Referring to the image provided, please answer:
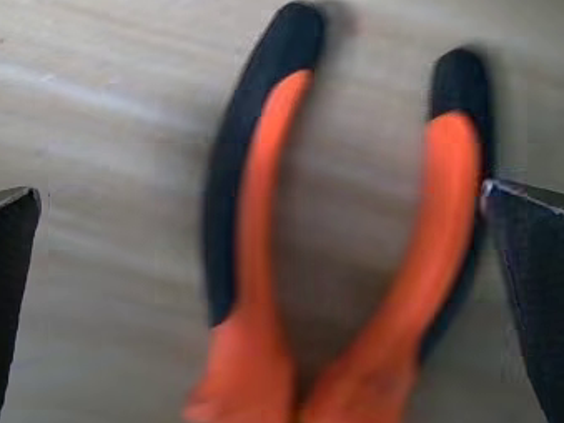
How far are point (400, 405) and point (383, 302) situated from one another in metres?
0.023

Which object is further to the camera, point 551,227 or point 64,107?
point 64,107

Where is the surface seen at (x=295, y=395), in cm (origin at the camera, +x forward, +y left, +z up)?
(14.2, -0.3, -3.8)

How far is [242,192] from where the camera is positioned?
133 mm

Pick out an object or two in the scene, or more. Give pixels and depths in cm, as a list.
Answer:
- orange-and-black pliers (415, 270): 13.8 cm

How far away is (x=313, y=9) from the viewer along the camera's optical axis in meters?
0.139

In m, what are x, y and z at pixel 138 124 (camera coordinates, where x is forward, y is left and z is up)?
(0.145, 0.032, 0.020)

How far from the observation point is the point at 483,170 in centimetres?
14.1

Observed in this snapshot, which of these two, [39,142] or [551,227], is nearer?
[551,227]

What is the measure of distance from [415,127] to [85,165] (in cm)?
7.4

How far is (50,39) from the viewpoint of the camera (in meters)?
0.143

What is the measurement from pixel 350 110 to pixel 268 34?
0.027m

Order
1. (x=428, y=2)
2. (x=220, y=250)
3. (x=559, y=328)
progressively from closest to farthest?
(x=559, y=328), (x=220, y=250), (x=428, y=2)

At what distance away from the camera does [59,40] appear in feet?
0.471

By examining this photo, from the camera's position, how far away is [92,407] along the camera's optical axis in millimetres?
138

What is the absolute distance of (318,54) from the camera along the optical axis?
0.457 feet

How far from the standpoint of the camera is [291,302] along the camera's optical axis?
145 millimetres

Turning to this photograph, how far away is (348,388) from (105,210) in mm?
62
